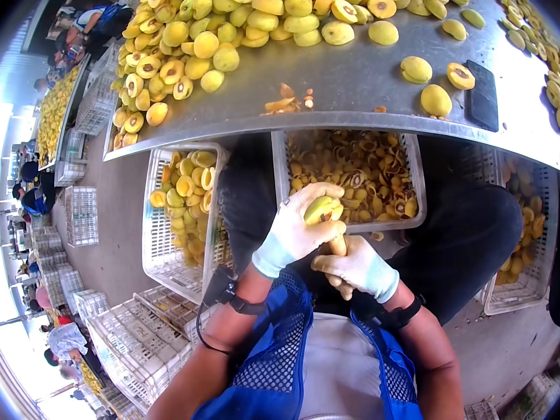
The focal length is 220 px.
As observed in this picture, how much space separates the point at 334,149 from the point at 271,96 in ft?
0.83

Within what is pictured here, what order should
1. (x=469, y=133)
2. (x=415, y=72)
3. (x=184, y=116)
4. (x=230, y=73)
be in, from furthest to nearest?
(x=184, y=116) > (x=230, y=73) > (x=415, y=72) > (x=469, y=133)

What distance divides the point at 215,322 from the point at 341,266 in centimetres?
22.8

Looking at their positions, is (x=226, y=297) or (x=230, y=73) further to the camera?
(x=230, y=73)

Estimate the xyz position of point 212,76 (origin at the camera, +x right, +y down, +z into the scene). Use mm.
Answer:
(-160, -315, 417)

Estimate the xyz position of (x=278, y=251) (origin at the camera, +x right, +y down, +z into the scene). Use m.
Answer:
(-0.002, 0.057, 0.292)

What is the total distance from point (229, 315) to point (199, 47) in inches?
21.47

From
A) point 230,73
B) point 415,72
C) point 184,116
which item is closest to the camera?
point 415,72

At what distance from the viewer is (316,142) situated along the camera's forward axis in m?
0.58

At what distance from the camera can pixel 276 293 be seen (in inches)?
16.27

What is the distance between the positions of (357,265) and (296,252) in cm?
8.8

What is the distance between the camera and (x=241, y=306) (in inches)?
12.54

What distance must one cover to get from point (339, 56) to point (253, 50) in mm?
212

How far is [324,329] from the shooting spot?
0.956 feet

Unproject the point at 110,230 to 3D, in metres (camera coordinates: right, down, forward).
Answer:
(-1.325, 0.143, 1.292)

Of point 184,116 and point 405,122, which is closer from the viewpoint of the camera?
point 405,122

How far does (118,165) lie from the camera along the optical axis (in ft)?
4.00

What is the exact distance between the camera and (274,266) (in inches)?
12.03

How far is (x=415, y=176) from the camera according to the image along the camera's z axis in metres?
0.42

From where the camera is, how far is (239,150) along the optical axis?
0.61m

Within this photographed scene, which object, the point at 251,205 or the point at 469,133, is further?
the point at 251,205

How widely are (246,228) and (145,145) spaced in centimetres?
35.2

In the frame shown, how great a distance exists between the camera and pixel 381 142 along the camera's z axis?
0.53 m
